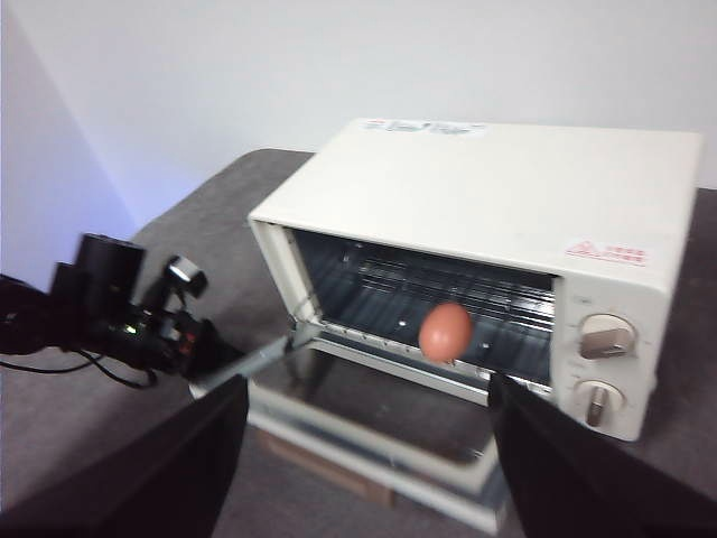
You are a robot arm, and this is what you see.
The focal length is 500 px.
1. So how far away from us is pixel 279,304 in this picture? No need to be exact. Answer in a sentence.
Pixel 279,304 is at a depth of 69 centimetres.
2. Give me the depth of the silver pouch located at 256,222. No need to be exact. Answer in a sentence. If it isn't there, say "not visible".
not visible
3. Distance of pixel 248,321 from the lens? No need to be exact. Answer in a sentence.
From the viewpoint of this photo, pixel 248,321 is 67 centimetres away.
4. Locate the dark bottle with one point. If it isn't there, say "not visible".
not visible
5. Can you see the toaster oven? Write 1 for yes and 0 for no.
1
